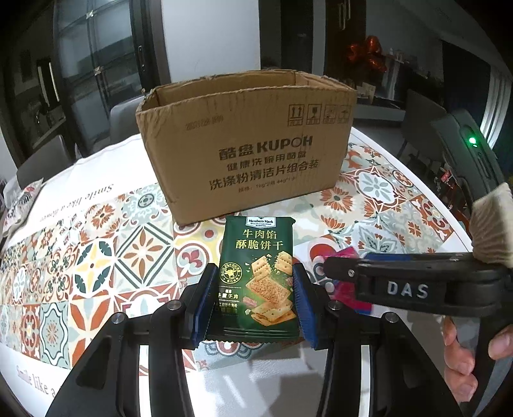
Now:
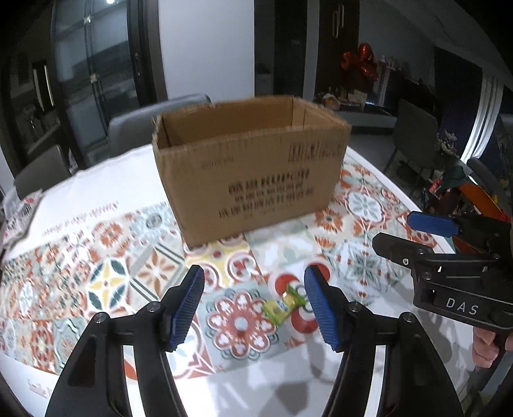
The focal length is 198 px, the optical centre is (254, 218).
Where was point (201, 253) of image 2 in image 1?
[192, 232]
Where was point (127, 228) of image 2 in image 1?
[119, 209]
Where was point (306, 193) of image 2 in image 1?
[310, 165]
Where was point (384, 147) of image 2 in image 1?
[394, 139]
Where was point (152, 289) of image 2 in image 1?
[136, 271]
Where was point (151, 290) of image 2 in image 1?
[135, 272]
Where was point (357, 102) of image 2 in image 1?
[366, 94]
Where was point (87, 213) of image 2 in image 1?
[83, 197]
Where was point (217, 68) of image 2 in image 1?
[222, 58]
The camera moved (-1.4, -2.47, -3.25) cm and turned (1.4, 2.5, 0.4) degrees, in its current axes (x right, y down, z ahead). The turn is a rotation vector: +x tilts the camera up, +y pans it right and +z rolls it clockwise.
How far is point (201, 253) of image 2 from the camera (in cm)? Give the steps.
Same point in image 1: (192, 232)
Lens distortion: small
Without the rotation = (192, 232) rotated by (-1.4, -2.5, -0.4) degrees = (182, 238)
Shift in x = 182 − 201 = -19 px
Pixels from centre = 182 − 254 = -72 px
Depth = (focal length × move right − pixels from centre × move ahead) ÷ shift = (198 × (-1.4) − (-72) × (-3.25)) ÷ (-19) = (-277.2 − 234) ÷ (-19) = -511.2 ÷ (-19) = 26.9 cm
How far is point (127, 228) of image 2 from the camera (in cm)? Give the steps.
Same point in image 1: (119, 209)
Lens distortion: too large to triangulate
Depth ≈ 29.5 cm
